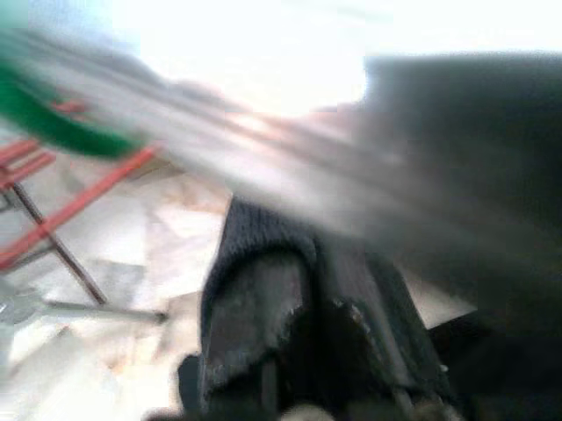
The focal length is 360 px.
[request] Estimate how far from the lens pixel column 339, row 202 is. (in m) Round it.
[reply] approx. 0.08 m
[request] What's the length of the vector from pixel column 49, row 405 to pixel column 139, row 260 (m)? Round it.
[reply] approx. 0.38 m
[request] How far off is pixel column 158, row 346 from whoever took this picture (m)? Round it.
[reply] approx. 0.82 m
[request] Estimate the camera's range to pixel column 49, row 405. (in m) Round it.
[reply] approx. 0.74 m
